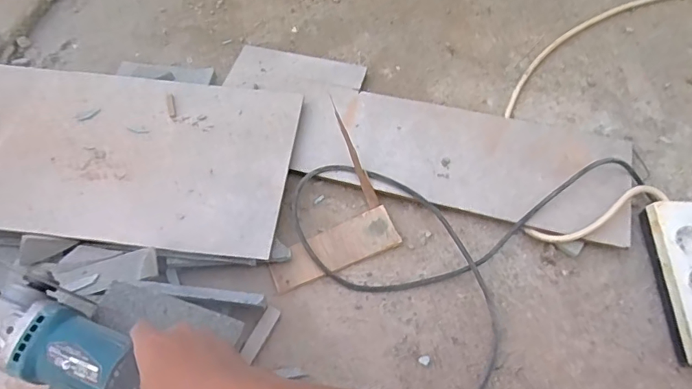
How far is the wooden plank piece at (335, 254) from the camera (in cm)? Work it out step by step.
Endpoints: (271, 275), (393, 224)
True size ≈ 17.1 cm
Size in pixels = √((393 - 271)² + (275 - 224)²) = 132 px
Focal length ≈ 480 px
Depth = focal length × true size / size in pixels = 480 × 17.1 / 132 = 62.2 cm
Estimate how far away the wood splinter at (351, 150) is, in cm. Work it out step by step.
Endpoints: (331, 96), (374, 208)
True size ≈ 16.0 cm
Size in pixels = √((374 - 331)² + (208 - 96)²) = 120 px
Depth = focal length × true size / size in pixels = 480 × 16.0 / 120 = 64.0 cm
